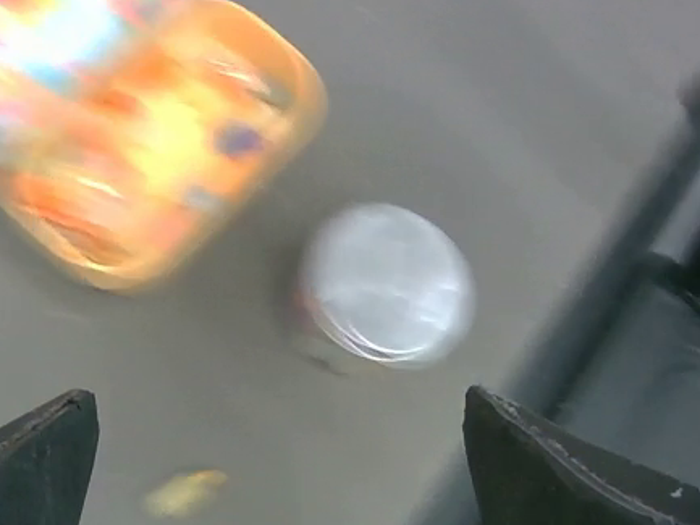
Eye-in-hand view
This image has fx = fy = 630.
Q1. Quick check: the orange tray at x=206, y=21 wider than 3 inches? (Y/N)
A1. Y

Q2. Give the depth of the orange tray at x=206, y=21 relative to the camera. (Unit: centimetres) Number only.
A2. 39.1

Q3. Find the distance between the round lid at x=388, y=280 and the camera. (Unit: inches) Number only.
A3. 12.9

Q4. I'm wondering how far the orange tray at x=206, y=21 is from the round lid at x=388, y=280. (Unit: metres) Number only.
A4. 0.204

